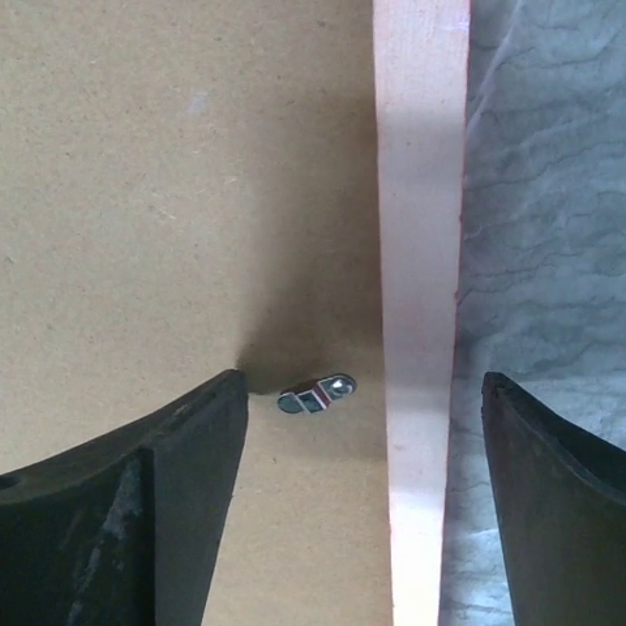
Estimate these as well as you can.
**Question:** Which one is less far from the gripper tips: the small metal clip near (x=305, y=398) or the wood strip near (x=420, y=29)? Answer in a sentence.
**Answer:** That would be the small metal clip.

